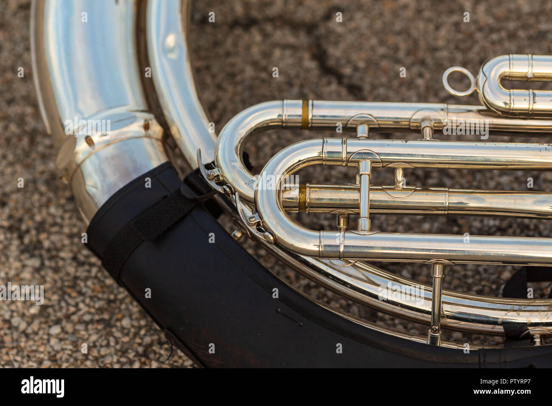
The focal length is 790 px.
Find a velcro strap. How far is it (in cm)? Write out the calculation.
Location: (154, 221)
Endpoints: (102, 266), (204, 180)
Size in pixels = sqrt((204 - 102)**2 + (266 - 180)**2) = 133 px
Actual size ~ 10.0 cm
Distance from the camera = focal length * actual size / size in pixels = 790 * 10.0 / 133 = 59.4 cm
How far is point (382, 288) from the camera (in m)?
0.607
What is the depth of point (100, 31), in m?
0.636
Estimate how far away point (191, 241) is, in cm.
59.1
